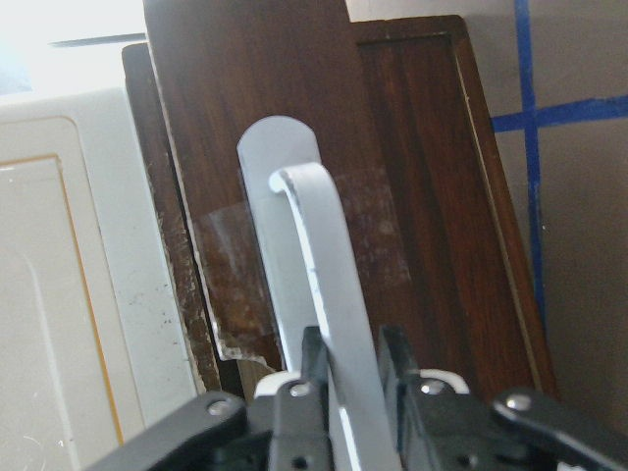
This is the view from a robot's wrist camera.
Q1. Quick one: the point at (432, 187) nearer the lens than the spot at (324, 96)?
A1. no

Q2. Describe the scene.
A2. A black gripper reaches up from the bottom of the view around a pale, curved handle fixed to a dark brown wooden panel. A white panel with a thin orange-brown line lies on the left. On the right is a greyish-brown surface marked with crossing strips of blue tape.

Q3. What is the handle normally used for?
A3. It is gripped to pull or push something open or closed.

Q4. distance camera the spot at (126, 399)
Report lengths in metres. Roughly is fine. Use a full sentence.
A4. Relative to the camera, the spot at (126, 399) sits at a depth of 0.22 m.

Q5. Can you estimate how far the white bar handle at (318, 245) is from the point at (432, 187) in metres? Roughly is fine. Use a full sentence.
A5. A string stretched from the point at (432, 187) to the white bar handle at (318, 245) would measure 0.15 m.

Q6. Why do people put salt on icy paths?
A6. Salt lowers the freezing point of water, which helps the ice melt.

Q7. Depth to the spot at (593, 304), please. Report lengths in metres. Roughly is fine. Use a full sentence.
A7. The camera is separated from the spot at (593, 304) by 0.25 m.

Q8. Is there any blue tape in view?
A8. Yes, strips of blue tape cross each other at the upper right.

